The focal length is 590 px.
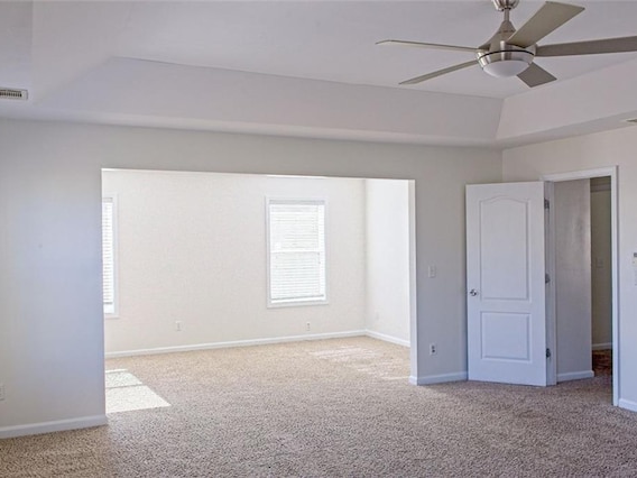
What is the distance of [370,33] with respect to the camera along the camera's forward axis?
3.53 metres

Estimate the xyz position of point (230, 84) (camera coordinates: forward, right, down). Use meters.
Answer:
(4.38, -0.65, -1.14)

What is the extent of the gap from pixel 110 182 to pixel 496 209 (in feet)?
15.6

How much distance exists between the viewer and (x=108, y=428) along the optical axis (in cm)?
467

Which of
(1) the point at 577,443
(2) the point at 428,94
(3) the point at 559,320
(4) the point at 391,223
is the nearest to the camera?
(1) the point at 577,443

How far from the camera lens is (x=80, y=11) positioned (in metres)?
2.74

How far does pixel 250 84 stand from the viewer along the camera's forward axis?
14.5 ft

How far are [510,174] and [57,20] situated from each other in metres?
4.85

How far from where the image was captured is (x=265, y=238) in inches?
332

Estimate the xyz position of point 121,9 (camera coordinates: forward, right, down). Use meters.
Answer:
(2.86, -0.96, -1.11)

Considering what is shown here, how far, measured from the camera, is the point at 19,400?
4.51 m

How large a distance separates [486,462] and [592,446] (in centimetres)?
89

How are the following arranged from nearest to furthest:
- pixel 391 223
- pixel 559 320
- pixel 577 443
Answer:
pixel 577 443 < pixel 559 320 < pixel 391 223

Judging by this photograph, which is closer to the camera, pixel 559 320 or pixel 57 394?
pixel 57 394

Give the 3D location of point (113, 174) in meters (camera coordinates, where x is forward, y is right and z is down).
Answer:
(7.55, -2.62, -0.83)

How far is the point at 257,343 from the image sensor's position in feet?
27.4

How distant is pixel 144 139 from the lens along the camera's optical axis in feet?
16.0

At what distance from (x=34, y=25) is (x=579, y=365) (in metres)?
5.82

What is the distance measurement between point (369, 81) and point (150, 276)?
174 inches

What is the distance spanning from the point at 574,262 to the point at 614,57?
8.76ft

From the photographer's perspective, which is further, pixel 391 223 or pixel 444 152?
pixel 391 223

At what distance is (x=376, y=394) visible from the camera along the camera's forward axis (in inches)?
221
